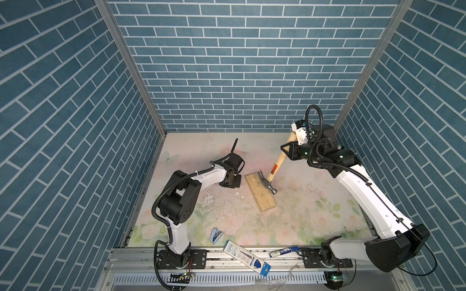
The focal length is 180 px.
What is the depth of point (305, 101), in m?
1.080
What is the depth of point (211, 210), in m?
0.892
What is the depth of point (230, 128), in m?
1.252
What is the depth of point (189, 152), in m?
1.123
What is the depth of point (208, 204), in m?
0.912
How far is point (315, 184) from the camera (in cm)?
99.6
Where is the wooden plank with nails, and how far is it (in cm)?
(263, 196), 89.8 cm
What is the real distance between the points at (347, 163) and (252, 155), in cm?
66.2
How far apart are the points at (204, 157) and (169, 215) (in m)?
0.609
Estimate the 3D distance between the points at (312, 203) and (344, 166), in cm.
50.1
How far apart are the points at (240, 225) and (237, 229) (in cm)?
2.8
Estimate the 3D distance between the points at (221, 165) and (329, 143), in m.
0.388
